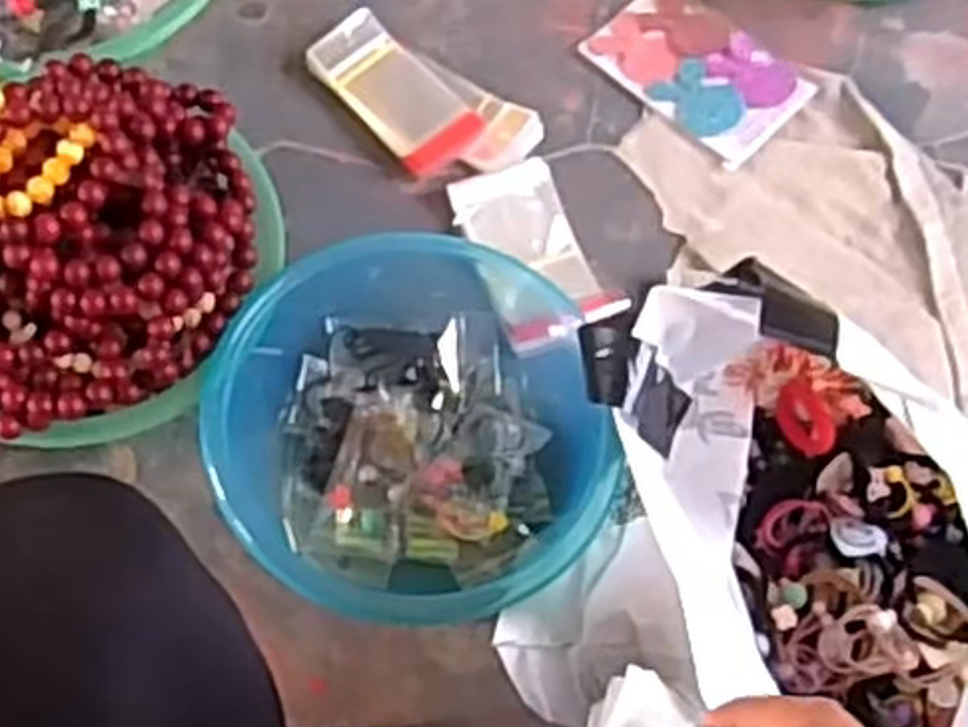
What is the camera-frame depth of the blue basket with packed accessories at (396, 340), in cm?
72.3
